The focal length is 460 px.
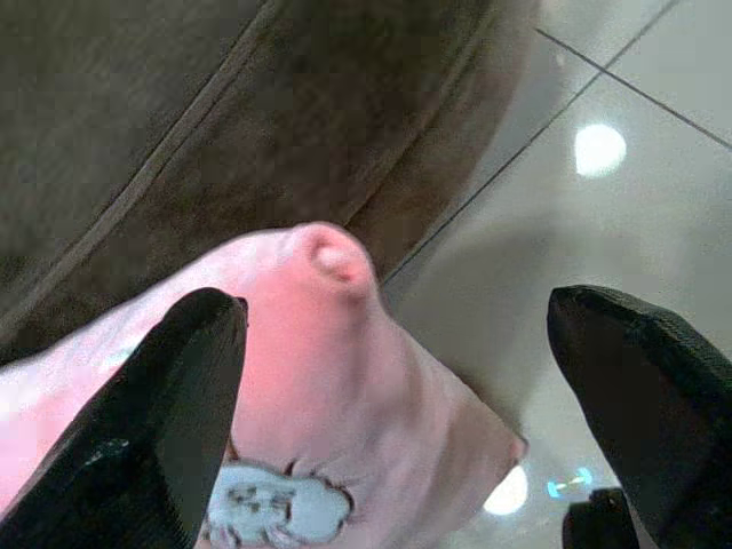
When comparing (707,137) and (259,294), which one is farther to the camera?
(707,137)

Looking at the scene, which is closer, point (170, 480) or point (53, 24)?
point (170, 480)

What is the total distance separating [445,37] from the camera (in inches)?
10.86

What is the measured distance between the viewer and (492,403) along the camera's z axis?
0.425 meters

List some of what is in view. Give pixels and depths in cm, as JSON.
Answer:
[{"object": "pillow", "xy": [309, 344], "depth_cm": 16.6}]

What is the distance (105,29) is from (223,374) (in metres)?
0.157

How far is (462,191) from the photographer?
1.499 feet

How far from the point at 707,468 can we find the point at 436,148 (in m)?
0.304

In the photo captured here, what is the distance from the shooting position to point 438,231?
1.566 feet

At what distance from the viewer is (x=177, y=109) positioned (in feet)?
0.643

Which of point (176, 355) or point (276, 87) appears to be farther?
point (276, 87)

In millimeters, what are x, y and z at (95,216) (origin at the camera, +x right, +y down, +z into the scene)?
(-122, -24, 210)

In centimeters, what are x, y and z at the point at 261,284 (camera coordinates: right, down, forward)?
(-3.7, 0.5, 16.6)

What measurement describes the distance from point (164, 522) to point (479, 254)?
0.418 m

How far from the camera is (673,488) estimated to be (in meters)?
0.068

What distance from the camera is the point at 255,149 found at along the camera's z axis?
22.8 centimetres

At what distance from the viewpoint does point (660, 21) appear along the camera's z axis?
1.464 feet

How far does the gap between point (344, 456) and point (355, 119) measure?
0.569 ft
